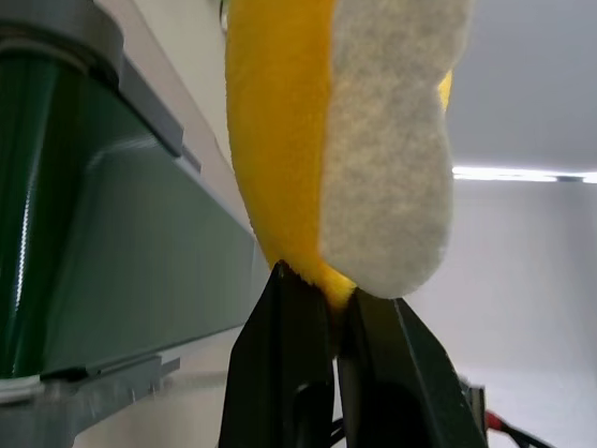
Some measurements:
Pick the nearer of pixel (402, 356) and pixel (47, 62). pixel (402, 356)
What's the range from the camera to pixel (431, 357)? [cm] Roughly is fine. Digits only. 6
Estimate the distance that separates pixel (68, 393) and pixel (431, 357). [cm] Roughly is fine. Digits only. 8
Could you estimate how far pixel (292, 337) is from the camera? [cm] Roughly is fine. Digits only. 6
